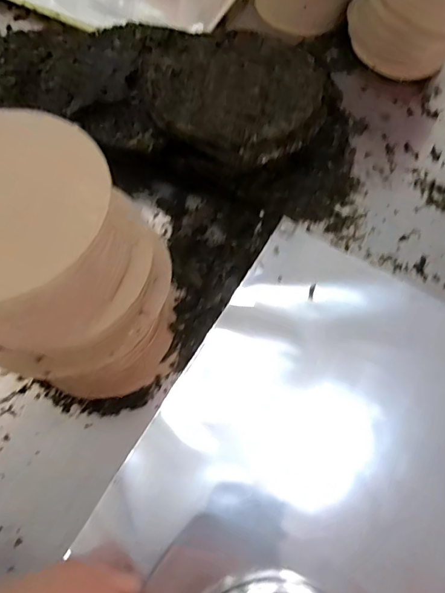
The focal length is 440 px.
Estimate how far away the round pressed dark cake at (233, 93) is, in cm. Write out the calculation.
Opposite edges: (141, 83), (327, 83)
Real span ≈ 21.0 cm
Span in the image = 327 − 141 = 186 px
Distance = focal length × real span / span in the image = 440 × 21.0 / 186 = 49.7 cm
